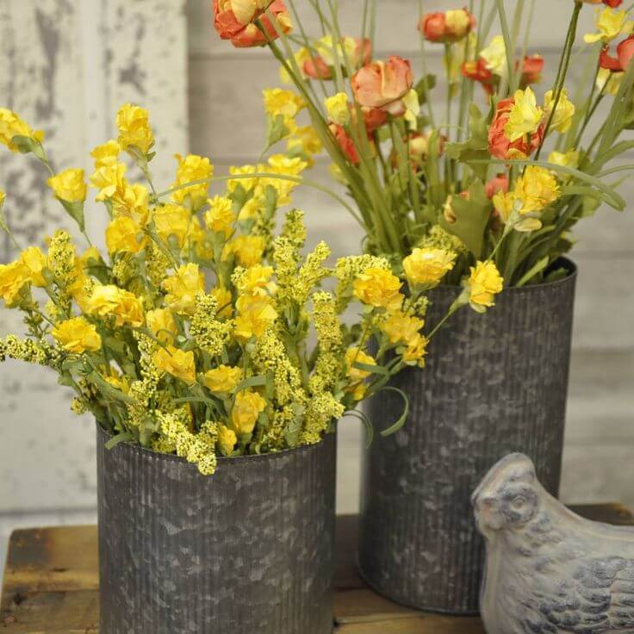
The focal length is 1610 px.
Camera-to-orange ranunculus bloom @ 383,84 range? No need to be exact. Approximately 106 cm
Can you measure the yellow ranunculus bloom @ 115,305 to the galvanized metal bucket @ 463,441? No need to be exact. Approximately 30 cm
Is the gap between the camera and the yellow ranunculus bloom @ 115,305 smaller than 200 cm? (yes/no) Yes
Checking: how far is the galvanized metal bucket @ 463,441 from my camera right now? No need to be exact. Approximately 111 cm
